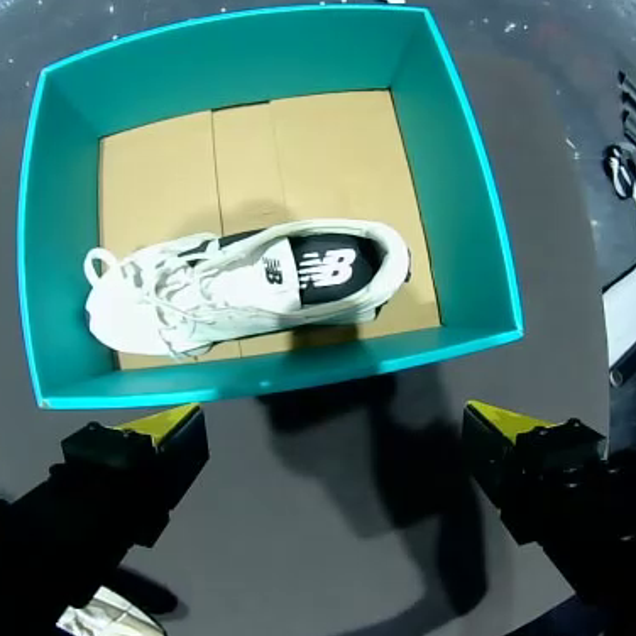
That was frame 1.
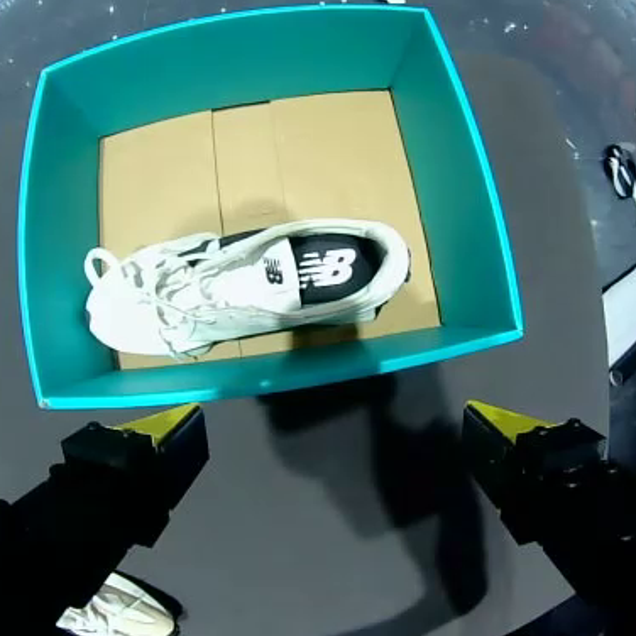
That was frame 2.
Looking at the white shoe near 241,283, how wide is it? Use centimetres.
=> About 7.6 cm
